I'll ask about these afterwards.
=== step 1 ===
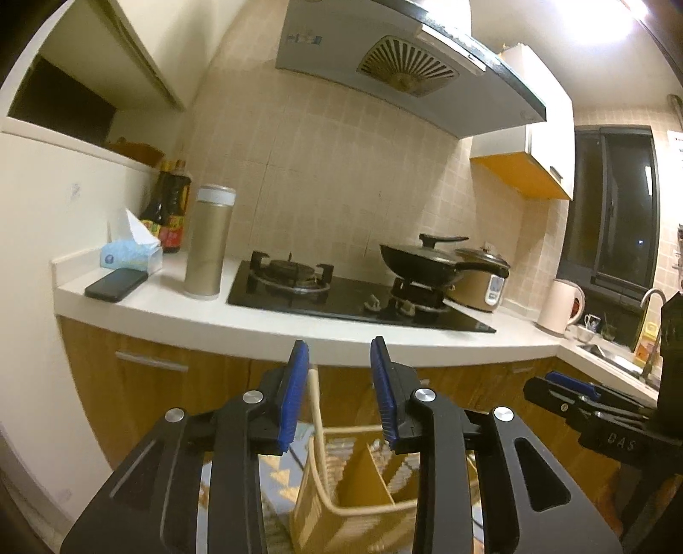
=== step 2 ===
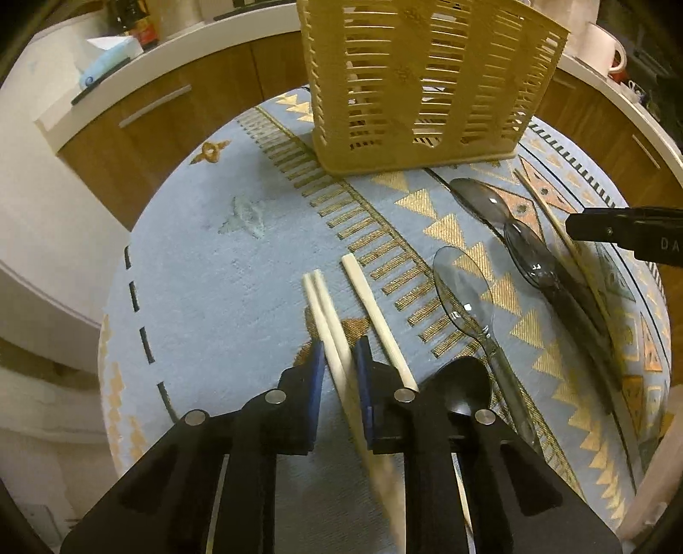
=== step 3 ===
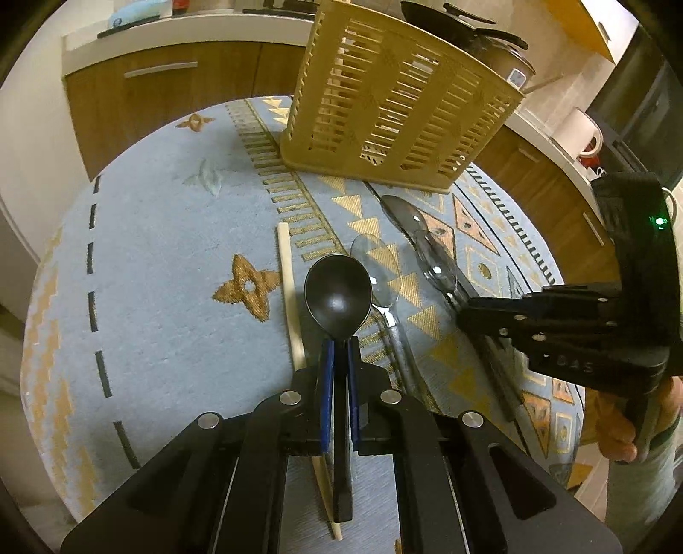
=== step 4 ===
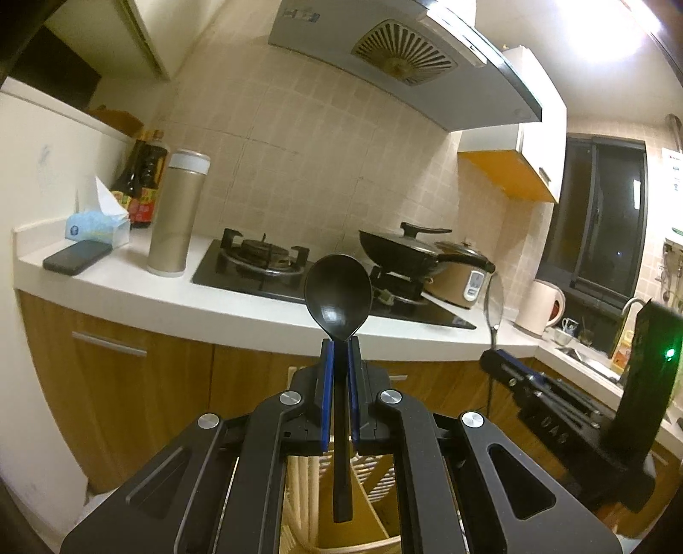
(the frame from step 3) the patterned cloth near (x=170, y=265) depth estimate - 13.6cm.
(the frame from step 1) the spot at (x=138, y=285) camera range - 38.1cm.
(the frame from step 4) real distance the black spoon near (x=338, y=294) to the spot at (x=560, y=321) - 161.6cm.
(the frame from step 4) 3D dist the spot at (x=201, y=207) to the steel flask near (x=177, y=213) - 49.9cm.
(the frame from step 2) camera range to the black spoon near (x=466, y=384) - 10.4cm.
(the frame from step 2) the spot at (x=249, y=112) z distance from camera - 22.4cm.
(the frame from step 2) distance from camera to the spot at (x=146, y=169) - 36.2cm.
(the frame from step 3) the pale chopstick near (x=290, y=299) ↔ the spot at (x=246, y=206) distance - 7.7cm.
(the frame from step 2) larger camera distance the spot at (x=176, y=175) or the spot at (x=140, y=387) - The spot at (x=176, y=175).
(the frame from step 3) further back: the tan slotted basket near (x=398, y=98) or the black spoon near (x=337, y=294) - The tan slotted basket.
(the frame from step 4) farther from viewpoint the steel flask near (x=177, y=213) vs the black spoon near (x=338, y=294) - The steel flask.
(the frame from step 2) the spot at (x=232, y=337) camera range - 13.5cm.
